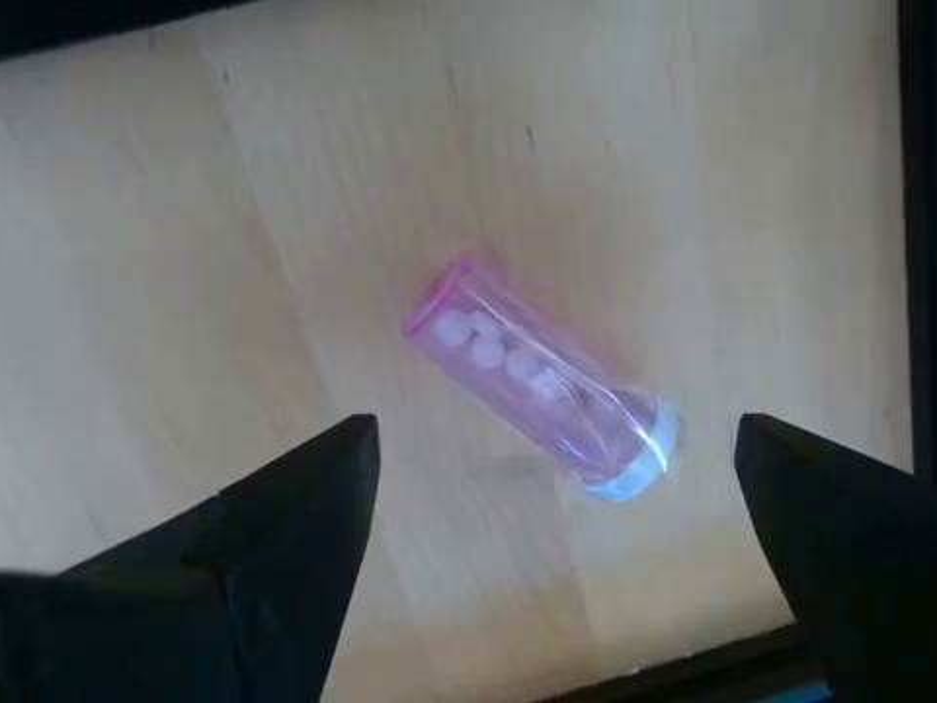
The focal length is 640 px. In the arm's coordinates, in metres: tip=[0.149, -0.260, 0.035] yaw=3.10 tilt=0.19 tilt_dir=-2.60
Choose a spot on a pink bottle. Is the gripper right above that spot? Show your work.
Pink bottle: pixel (602, 422)
Going straight down, the gripper lands at: (504, 374)
Gap right in the picture ~ 0.026 m
Gap up in the picture ~ -0.014 m
Picture right, in the arm's axes = (cos(yaw), sin(yaw)) = (cos(3.10), sin(3.10)) = (-0.999, 0.042)
Picture up, in the arm's axes = (-sin(yaw), cos(yaw)) = (-0.042, -0.999)
Move = gap right * picture right + gap up * picture up = 0.026 * (-0.999, 0.042) + (-0.014) * (-0.042, -0.999) = (-0.025, 0.015) m
Goal = tip + move = (0.149, -0.260) + (-0.025, 0.015) = (0.124, -0.245) m
Distance to move = sqrt((-0.025)**2 + 0.015**2) = 0.029 m
Lined up (within 0.02 m)? 0.029 >= 0.02, so no
